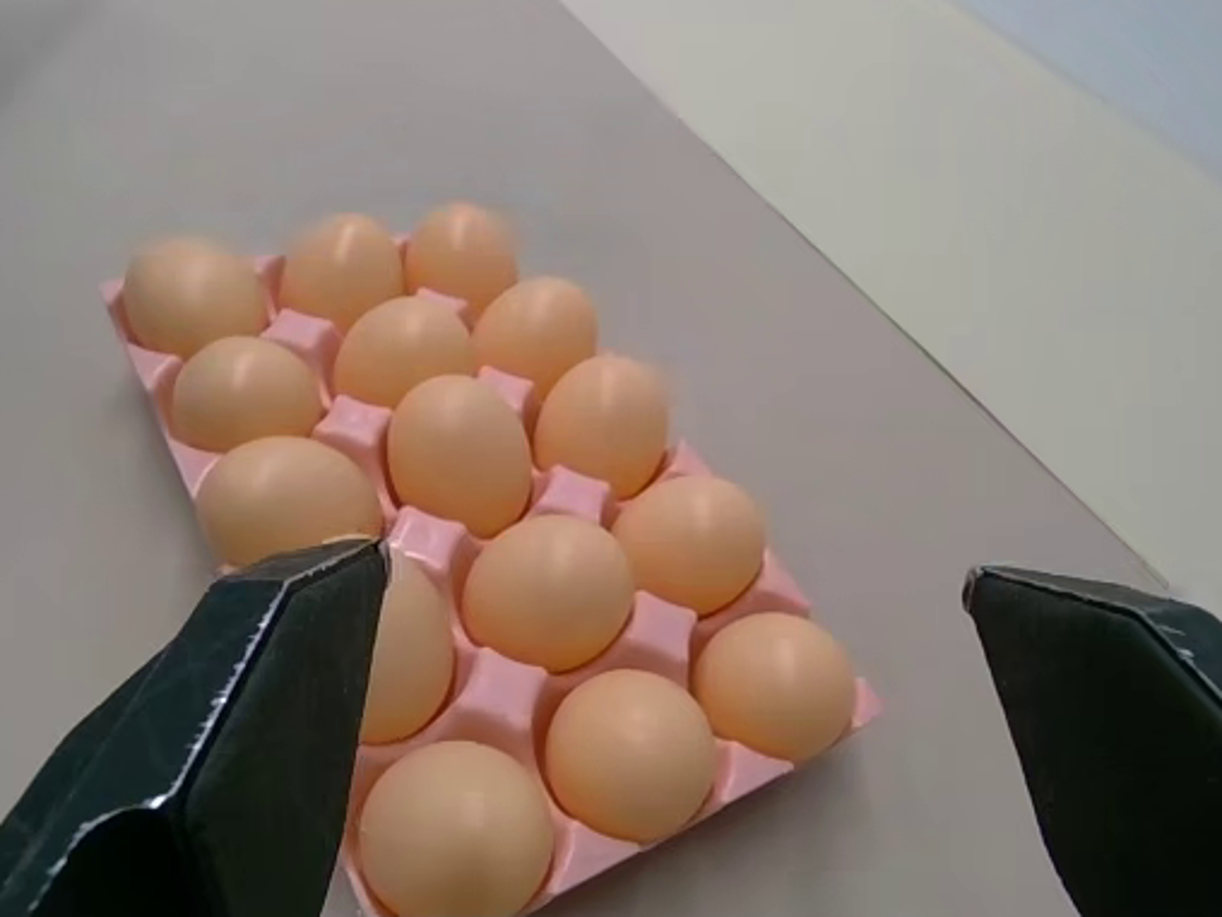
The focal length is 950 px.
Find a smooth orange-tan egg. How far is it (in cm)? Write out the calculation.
Location: (455, 838)
Opposite edges: (359, 832), (552, 832)
Size in pixels = 552 - 359 = 193 px
True size ~ 4.1 cm
Distance from the camera = focal length * true size / size in pixels = 950 * 4.1 / 193 = 20.2 cm
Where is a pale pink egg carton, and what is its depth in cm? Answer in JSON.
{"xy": [503, 699], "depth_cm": 22.0}
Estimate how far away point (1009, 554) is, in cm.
33.7
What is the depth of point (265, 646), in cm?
6.9
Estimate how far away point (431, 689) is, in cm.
21.6
